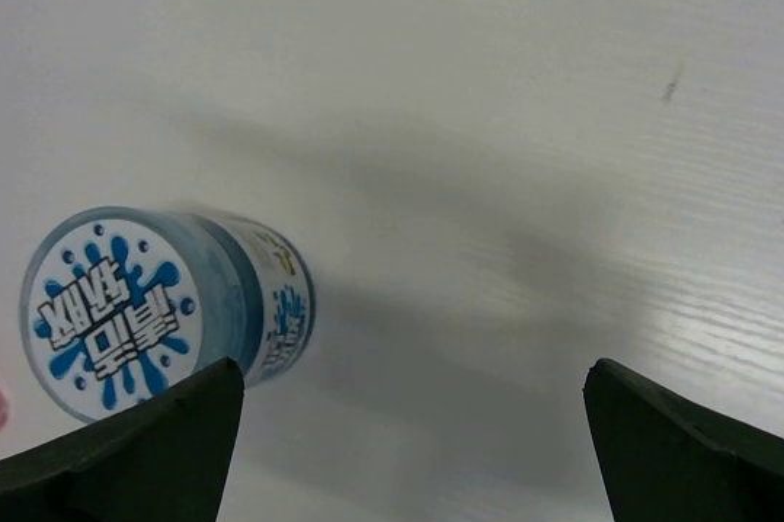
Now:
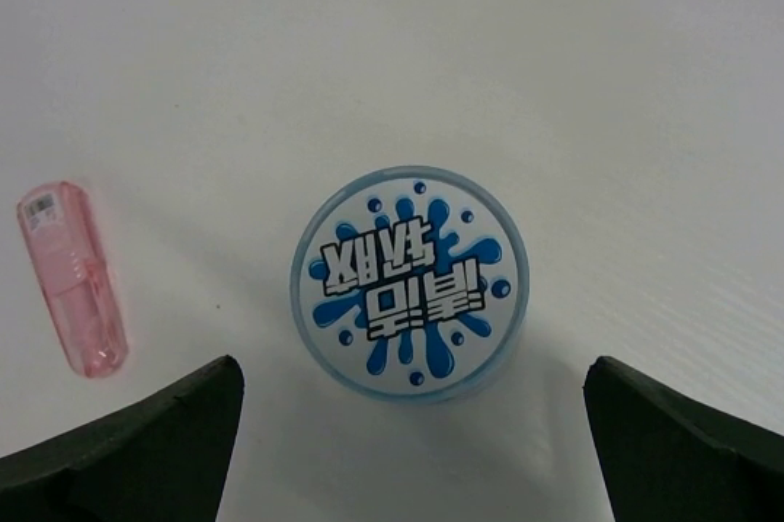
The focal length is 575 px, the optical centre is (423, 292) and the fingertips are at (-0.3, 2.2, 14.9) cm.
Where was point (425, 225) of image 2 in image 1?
[113, 264]
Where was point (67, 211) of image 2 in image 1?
out of view
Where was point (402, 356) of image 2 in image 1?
[127, 388]
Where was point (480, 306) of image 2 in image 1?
[175, 326]
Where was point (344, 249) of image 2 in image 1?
[56, 304]
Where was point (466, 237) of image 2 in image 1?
[148, 266]
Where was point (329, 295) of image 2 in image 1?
[57, 349]
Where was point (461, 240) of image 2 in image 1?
[145, 270]
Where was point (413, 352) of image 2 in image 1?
[135, 382]
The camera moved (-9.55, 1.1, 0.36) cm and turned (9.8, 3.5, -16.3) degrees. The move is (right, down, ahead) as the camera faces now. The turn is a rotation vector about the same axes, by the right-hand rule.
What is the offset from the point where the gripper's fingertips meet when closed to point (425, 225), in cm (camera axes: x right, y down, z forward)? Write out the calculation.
In image 1: (113, 264)
Lens distortion: small
With the camera's turn undone = (113, 264) rotated by (-9.8, -3.5, 16.3) degrees = (76, 268)
Disparity in x = 76 - 425 = -349 px
Pixels from centre = 76 - 423 = -347 px
Depth = (focal length * move right - pixels from centre * move ahead) / disparity = (575 * (-9.55) - (-347) * 0.36) / (-349) = (-5491.25 - (-124.92)) / (-349) = -5366.33 / (-349) = 15.4 cm
Right of the camera = (x - centre x) * depth / focal length = (425 - 423) * 15.4 / 575 = 0.1 cm
Down from the camera = (y - centre y) * depth / focal length = (225 - 292) * 15.4 / 575 = -1.8 cm
From the fingertips = (right, down, depth) - fingertips = (0.1, -1.8, 15.4) - (-0.3, 2.2, 14.9) = (0.4, -4.0, 0.5) cm
Between the fingers? no
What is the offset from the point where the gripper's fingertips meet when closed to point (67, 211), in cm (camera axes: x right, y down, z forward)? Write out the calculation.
In image 1: out of view, so can't triangulate
Depth by eye ~ 23.5 cm
Right of the camera ~ -14.8 cm
Down from the camera ~ -3.3 cm
From the fingertips = (right, down, depth) - fingertips = (-14.8, -3.3, 23.5) - (-0.3, 2.2, 14.9) = (-14.5, -5.5, 8.6) cm
Between the fingers? no
